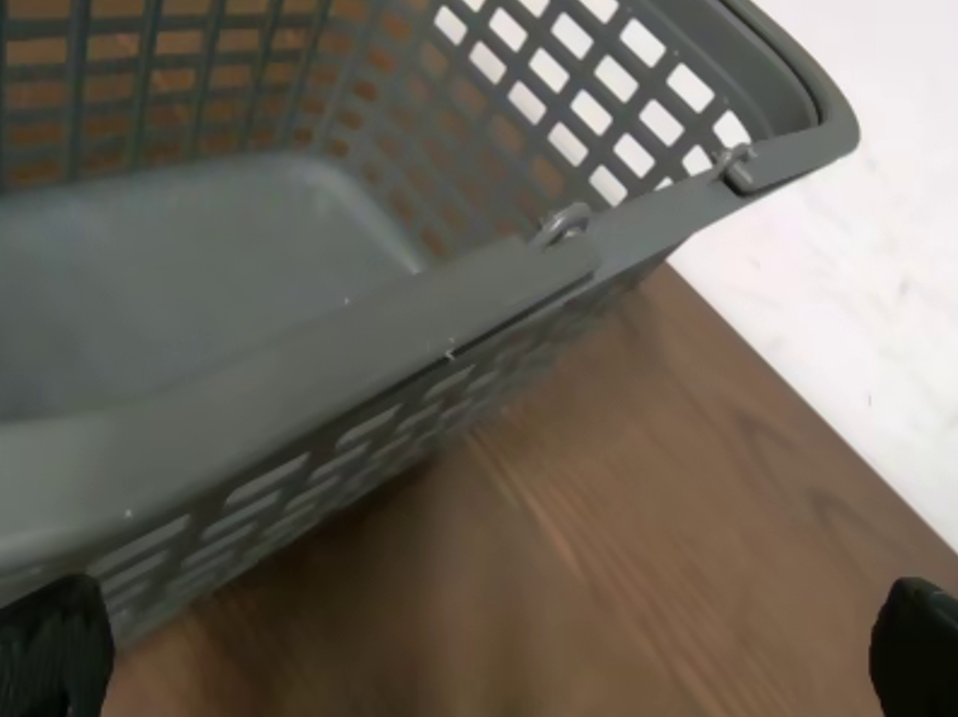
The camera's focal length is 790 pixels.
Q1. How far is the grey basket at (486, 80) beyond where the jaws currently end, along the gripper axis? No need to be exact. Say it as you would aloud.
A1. Sixteen inches

